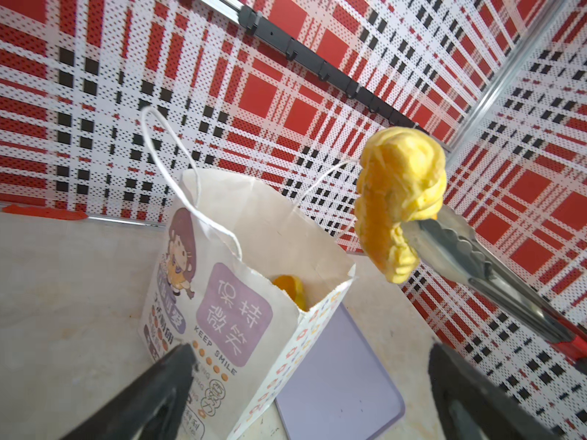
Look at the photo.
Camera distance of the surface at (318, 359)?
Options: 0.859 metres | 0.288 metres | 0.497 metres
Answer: 0.497 metres
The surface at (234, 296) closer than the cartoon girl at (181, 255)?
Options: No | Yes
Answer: Yes
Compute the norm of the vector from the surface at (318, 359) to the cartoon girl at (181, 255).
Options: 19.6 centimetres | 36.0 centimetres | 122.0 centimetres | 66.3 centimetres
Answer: 36.0 centimetres
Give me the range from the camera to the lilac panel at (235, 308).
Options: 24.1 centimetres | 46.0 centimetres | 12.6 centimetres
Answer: 24.1 centimetres
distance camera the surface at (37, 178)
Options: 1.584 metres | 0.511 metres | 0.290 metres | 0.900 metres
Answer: 0.511 metres
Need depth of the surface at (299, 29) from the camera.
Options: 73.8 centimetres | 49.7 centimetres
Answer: 49.7 centimetres
